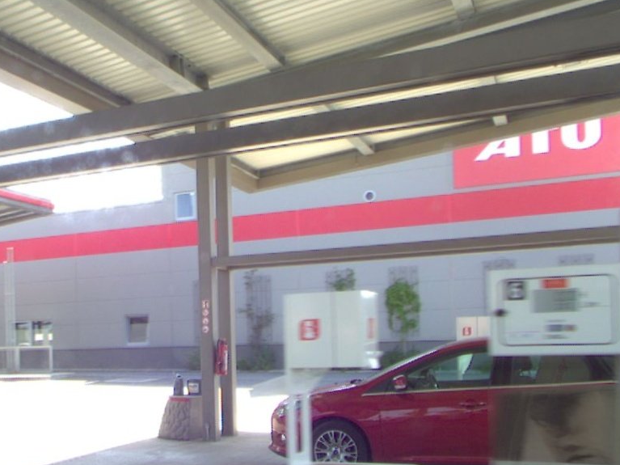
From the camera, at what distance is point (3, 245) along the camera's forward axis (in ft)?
119

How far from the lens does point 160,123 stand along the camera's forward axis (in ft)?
13.1

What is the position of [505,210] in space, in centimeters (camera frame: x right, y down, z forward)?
(658, -63, 3010)

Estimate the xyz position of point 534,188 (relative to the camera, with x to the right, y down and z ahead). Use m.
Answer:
(7.45, -1.32, 29.94)

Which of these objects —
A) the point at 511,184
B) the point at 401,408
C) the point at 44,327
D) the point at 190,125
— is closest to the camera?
the point at 190,125

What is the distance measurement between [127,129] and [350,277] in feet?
90.2

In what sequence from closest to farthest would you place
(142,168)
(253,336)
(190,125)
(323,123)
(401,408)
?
(190,125)
(323,123)
(142,168)
(401,408)
(253,336)

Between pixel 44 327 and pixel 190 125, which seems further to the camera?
pixel 44 327

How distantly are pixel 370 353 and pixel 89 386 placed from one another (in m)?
21.1

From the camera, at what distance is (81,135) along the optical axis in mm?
4126

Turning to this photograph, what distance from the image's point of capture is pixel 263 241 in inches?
1280

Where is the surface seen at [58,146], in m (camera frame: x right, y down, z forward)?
(-1.37, -0.47, 4.26)

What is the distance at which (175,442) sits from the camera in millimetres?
10968

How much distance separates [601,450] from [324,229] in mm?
28159

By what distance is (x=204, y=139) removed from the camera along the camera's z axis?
4643 millimetres

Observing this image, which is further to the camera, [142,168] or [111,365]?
[111,365]

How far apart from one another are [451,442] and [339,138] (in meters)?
4.31

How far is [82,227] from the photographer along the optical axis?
115ft

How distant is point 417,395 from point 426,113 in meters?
4.26

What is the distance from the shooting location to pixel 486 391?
7.93m

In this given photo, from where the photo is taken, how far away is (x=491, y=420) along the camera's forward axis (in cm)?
781

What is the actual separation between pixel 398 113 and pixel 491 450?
445 cm

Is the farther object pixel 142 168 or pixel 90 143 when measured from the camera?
pixel 142 168
